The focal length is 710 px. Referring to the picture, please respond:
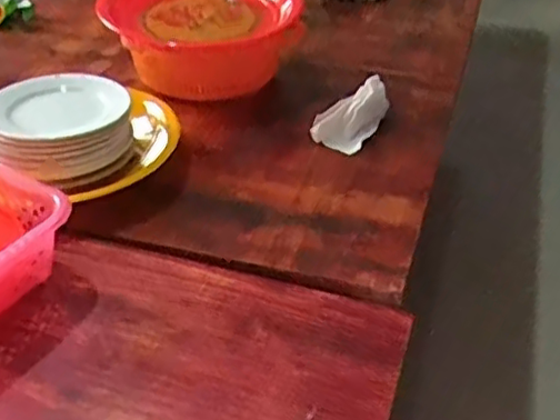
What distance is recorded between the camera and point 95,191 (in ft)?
2.439

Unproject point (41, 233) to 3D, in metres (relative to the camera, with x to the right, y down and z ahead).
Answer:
(-0.199, 0.020, 0.603)

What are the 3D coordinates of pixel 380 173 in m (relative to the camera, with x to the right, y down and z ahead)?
(0.111, -0.040, 0.776)

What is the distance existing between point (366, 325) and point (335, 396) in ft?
0.251

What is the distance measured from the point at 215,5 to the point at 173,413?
592mm

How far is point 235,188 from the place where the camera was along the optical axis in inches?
29.72

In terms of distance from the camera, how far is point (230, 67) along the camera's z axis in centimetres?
85.0

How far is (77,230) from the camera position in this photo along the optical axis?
27.20 inches

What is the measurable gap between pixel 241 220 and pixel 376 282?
15.6 cm

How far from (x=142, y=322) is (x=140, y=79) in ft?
1.396

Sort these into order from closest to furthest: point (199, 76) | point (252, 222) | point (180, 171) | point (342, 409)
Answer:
point (342, 409)
point (252, 222)
point (180, 171)
point (199, 76)

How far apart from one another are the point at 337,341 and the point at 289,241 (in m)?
0.127

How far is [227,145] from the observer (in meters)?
0.807

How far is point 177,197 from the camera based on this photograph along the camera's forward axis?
75.5 cm

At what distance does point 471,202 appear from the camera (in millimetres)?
1591

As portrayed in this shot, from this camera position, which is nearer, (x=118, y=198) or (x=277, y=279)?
(x=277, y=279)

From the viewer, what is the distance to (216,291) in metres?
0.629

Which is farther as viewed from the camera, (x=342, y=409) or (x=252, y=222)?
(x=252, y=222)

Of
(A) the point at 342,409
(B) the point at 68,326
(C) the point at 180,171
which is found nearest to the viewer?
(A) the point at 342,409

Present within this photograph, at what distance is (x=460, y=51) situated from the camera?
0.933 m

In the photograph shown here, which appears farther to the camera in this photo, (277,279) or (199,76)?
(199,76)

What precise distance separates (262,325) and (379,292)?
10.7cm

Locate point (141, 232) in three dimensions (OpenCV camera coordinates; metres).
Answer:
(-0.133, 0.022, 0.691)
